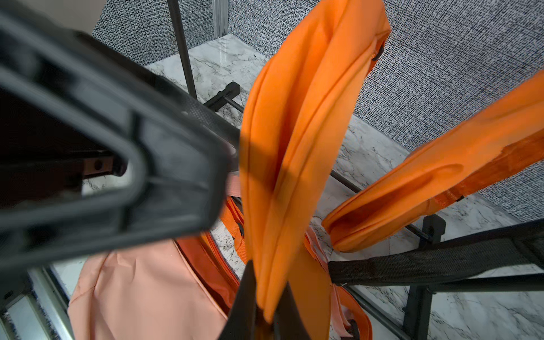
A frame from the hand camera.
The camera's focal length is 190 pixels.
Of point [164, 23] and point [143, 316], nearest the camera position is point [143, 316].
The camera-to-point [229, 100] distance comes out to 53 cm.
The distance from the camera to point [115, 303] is 23 cm.
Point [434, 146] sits 18 cm from the camera.
